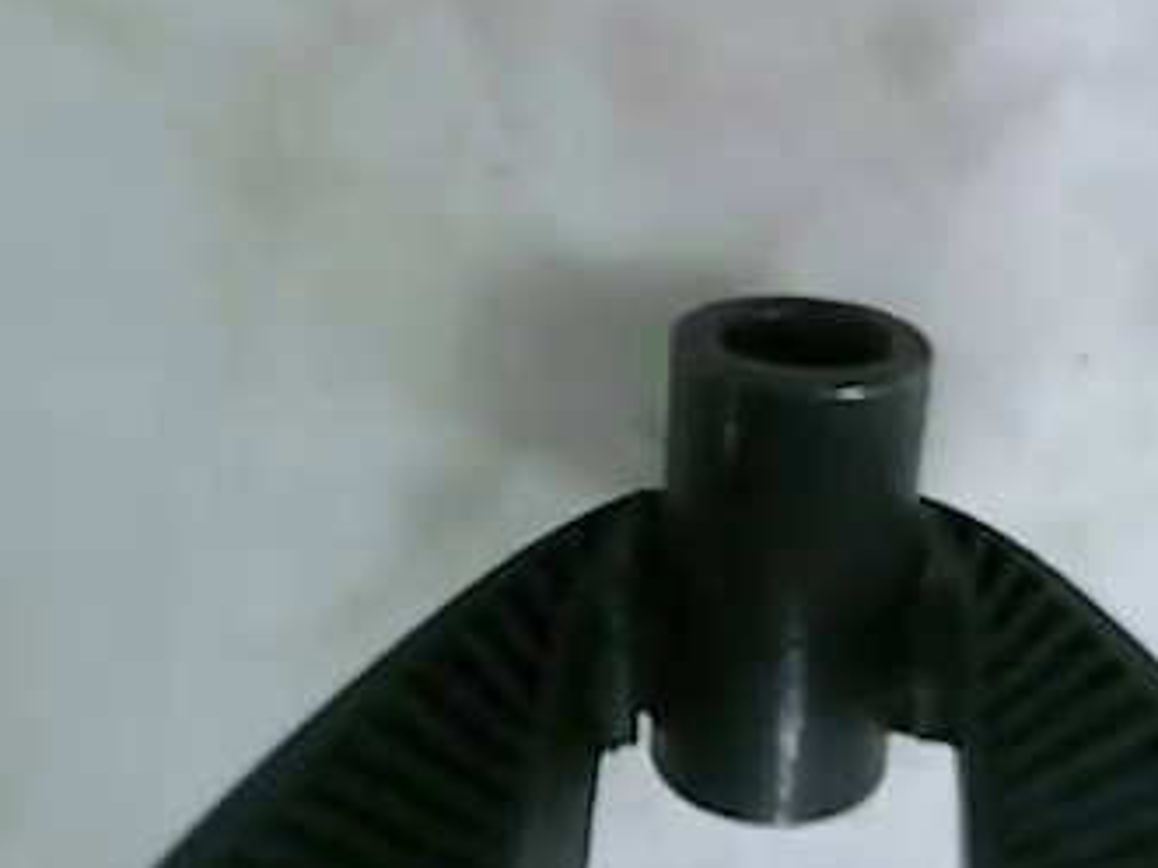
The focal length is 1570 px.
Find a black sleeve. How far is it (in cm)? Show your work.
Location: (788, 540)
Opposite edges: (772, 825), (808, 298)
Apparent span = √((808 - 772)² + (825 - 298)²) = 528 px
Actual span ≈ 3.9 cm
Distance = focal length × actual span / apparent span = 1570 × 3.9 / 528 = 11.6 cm
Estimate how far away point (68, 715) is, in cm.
13.4
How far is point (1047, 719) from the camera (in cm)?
10.0
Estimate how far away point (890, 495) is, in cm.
11.1
